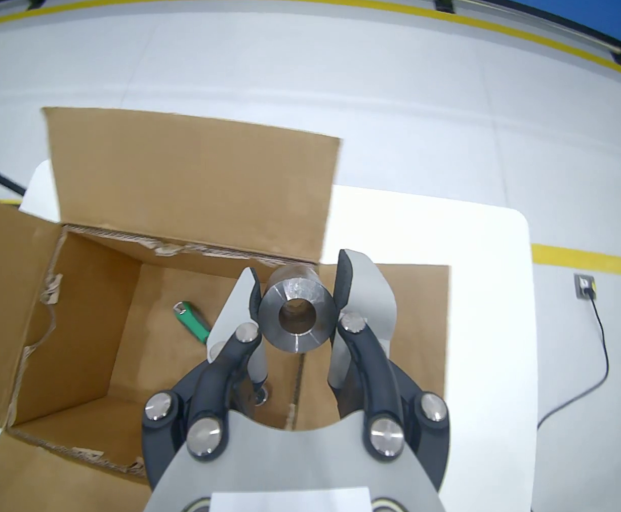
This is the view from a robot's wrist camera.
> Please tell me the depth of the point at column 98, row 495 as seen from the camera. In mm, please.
196 millimetres.
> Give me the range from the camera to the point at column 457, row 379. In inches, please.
15.3 inches.
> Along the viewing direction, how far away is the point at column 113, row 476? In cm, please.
20.8 centimetres.
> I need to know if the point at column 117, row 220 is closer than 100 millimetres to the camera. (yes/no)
No.
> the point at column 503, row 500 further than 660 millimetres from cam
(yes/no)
No.
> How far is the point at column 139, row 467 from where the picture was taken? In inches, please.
9.1 inches.
